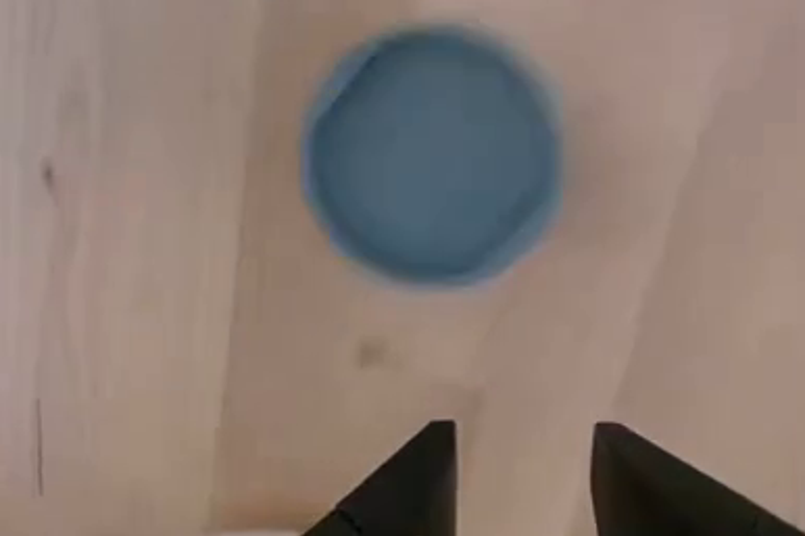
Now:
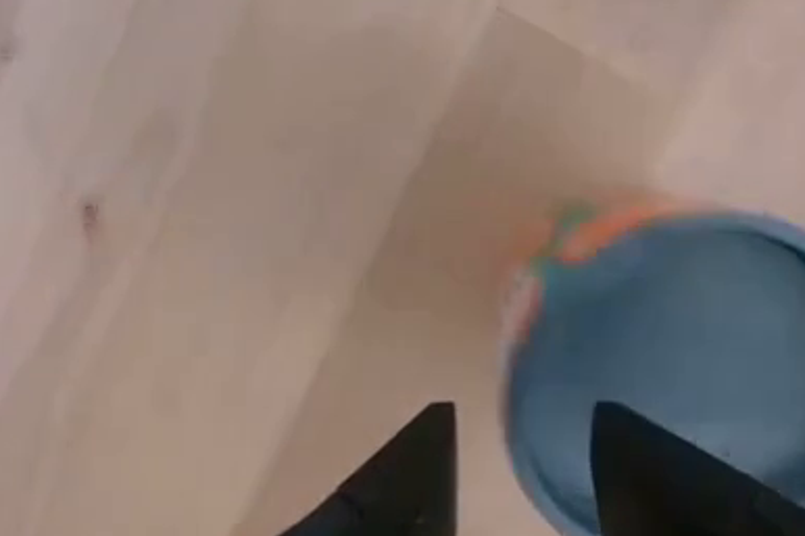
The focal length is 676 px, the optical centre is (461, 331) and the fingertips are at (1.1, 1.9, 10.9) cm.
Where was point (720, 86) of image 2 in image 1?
out of view
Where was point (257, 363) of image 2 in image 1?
[196, 254]
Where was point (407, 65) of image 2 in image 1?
[221, 7]
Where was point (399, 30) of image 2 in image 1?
out of view
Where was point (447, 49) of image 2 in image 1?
out of view
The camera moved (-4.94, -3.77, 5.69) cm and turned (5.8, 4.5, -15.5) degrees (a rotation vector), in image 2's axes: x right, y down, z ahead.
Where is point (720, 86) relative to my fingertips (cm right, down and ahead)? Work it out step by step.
Same point in image 1: out of view, so can't triangulate
Depth ≈ 15.0 cm
Right of the camera = (x − centre x) × depth ÷ focal length = (720 − 461) × 15.0 ÷ 676 = 5.7 cm
Down from the camera = (y − centre y) × depth ÷ focal length = (86 − 331) × 15.0 ÷ 676 = -5.4 cm
From the fingertips = (right, down, depth) − fingertips = (5.7, -5.4, 15.0) − (1.1, 1.9, 10.9) = (4.6, -7.3, 4.1) cm
Between the fingers? no
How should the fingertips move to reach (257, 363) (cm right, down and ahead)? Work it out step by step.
Same point in image 1: (196, 254)
Lens distortion: small
With the camera's turn undone = (196, 254) rotated by (-5.8, -4.5, 15.5) degrees = (159, 244)
Shift in y = 244 − 363 = -119 px
Pixels from centre = 244 − 331 = -87 px
Depth = (focal length × move down − pixels from centre × move ahead) ÷ shift = (676 × (-3.77) − (-87) × 5.69) ÷ (-119) = (-2548.52 − (-495.03)) ÷ (-119) = -2053.49 ÷ (-119) = 17.3 cm
Right of the camera = (x − centre x) × depth ÷ focal length = (257 − 461) × 17.3 ÷ 676 = -5.2 cm
Down from the camera = (y − centre y) × depth ÷ focal length = (363 − 331) × 17.3 ÷ 676 = 0.8 cm
From the fingertips = (right, down, depth) − fingertips = (-5.2, 0.8, 17.3) − (1.1, 1.9, 10.9) = (-6.3, -1.1, 6.4) cm
Between the fingers? no
